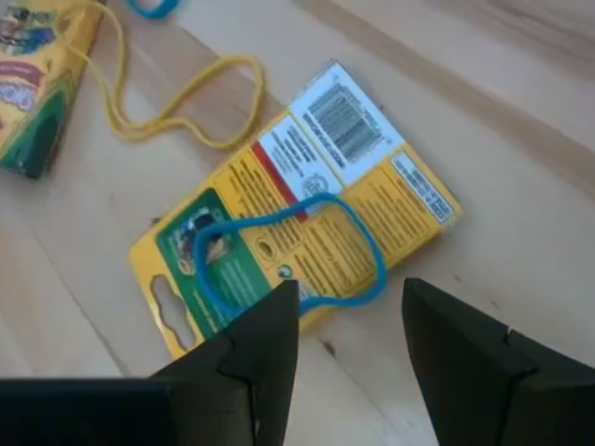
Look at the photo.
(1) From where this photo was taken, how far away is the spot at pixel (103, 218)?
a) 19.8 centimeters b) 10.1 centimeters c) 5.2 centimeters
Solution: a
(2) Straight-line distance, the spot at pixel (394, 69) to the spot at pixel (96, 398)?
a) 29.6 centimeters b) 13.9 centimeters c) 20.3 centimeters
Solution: b
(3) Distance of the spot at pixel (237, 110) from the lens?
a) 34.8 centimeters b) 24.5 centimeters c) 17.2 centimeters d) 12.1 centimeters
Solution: c
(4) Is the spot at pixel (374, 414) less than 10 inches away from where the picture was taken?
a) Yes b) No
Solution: a
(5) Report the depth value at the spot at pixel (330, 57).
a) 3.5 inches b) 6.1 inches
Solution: b
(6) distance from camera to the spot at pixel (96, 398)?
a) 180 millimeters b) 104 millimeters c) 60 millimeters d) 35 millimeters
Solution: d
